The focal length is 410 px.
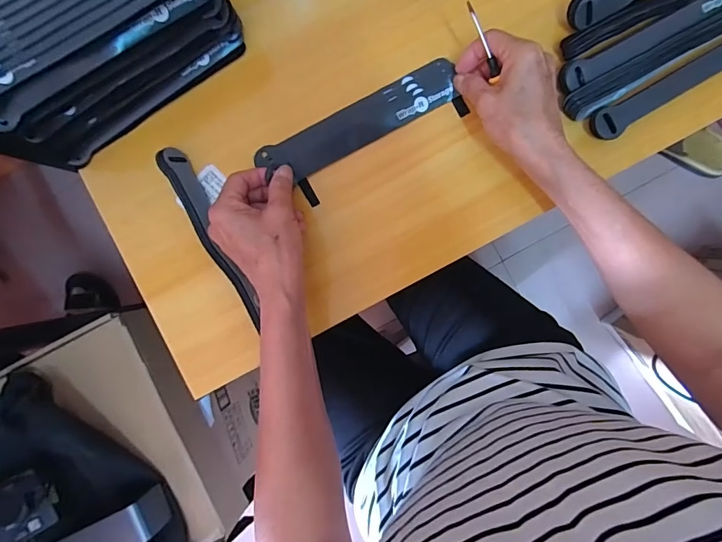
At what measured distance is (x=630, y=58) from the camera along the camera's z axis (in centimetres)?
32.1

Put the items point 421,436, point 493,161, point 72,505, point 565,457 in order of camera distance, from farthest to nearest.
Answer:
1. point 72,505
2. point 421,436
3. point 493,161
4. point 565,457

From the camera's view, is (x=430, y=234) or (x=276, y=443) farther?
(x=430, y=234)

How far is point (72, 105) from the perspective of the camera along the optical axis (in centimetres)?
35.5

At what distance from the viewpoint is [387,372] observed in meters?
0.569

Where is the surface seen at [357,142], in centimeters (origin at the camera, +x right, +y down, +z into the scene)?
(-0.2, -12.1, 37.6)

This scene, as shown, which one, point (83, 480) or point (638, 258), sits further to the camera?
point (83, 480)

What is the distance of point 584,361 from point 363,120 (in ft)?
1.135

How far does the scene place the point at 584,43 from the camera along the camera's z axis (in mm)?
326

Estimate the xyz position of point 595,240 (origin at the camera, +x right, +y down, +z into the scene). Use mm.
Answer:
(184, -24, 301)

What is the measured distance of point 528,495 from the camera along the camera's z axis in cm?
24.8

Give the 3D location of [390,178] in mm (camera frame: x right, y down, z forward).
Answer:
(28, -87, 370)

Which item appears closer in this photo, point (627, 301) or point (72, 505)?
point (627, 301)

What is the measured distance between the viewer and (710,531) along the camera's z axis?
176 millimetres

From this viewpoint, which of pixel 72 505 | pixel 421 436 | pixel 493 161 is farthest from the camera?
pixel 72 505

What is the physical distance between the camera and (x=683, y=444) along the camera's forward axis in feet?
0.790

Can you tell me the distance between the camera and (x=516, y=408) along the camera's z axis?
359 mm

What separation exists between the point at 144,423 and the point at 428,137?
1.678 ft

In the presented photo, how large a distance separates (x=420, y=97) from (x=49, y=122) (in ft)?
1.024

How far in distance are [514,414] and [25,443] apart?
59.7 cm

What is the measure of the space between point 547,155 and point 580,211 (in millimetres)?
50

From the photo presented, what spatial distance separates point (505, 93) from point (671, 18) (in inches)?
7.09

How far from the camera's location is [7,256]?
1022 mm
